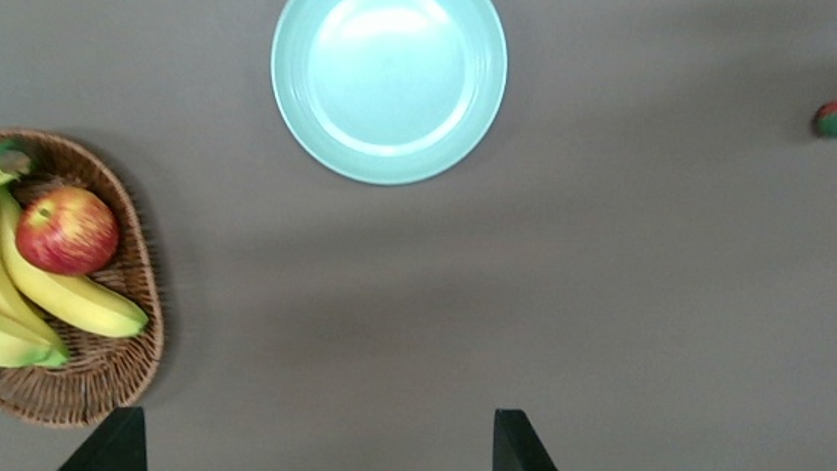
### If you wanted to hide one of these under the other, which would go underneath, the red apple or the mint-green plate at pixel (389, 60)? Answer in JSON.
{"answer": "the red apple"}

### Suppose another picture is butted against this photo's left edge. Is the wicker basket at pixel (108, 371) nearer that shared border than the opposite edge? Answer in JSON.
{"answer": "yes"}

### If your backpack had only a little room left, which would be harder to squeeze in: the mint-green plate at pixel (389, 60) or the red apple? Answer in JSON.
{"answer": "the mint-green plate"}

### Should the camera pan left to bring the red apple to the centre of the shot? Answer in JSON.
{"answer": "yes"}

